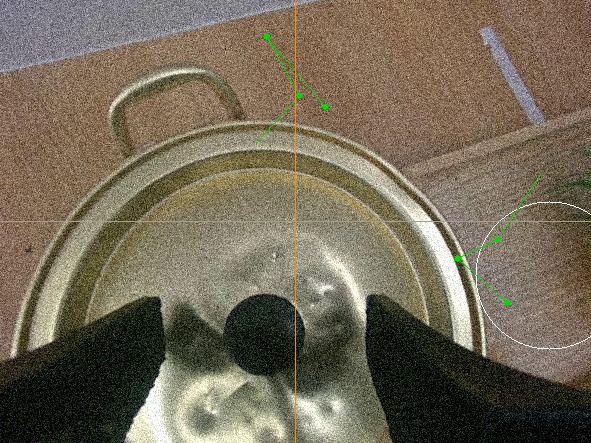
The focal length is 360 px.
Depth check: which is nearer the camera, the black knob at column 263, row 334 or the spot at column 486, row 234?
The black knob at column 263, row 334.
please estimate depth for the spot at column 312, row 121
0.239 m.
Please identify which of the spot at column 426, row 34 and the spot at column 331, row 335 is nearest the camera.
The spot at column 331, row 335.
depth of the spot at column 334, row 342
0.131 m.
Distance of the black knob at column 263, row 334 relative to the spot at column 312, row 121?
0.167 m.
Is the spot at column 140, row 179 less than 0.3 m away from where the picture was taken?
Yes.
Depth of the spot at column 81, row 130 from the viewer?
0.217 m.
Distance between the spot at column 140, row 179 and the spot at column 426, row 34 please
0.237 m.
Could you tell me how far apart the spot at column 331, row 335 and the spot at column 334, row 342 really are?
0.003 m.
